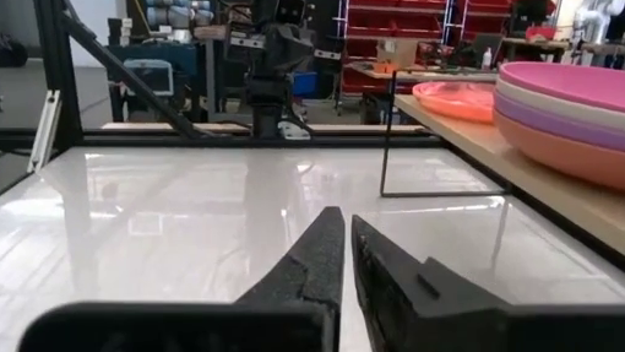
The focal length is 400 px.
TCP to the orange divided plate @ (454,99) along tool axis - 31 cm
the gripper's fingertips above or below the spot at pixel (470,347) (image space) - Above
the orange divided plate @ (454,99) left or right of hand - Right
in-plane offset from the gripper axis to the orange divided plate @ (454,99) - Right: 15 cm; down: 4 cm
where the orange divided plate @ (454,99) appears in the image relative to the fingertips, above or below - Above
